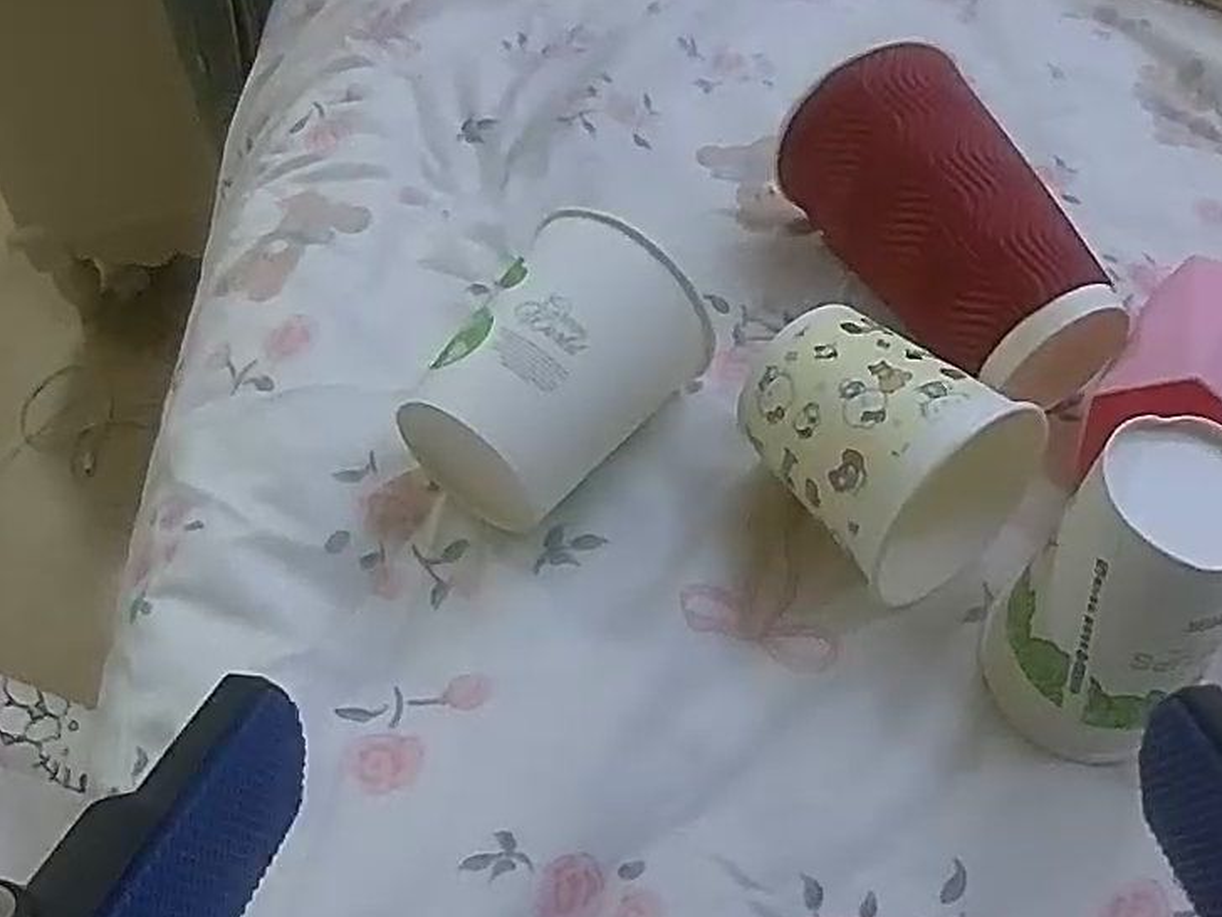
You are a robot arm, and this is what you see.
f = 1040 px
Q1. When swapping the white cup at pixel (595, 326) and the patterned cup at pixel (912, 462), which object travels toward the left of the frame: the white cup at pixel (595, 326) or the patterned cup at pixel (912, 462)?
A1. The patterned cup

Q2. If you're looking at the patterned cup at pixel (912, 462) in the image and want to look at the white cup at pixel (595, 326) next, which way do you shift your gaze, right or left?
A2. Left

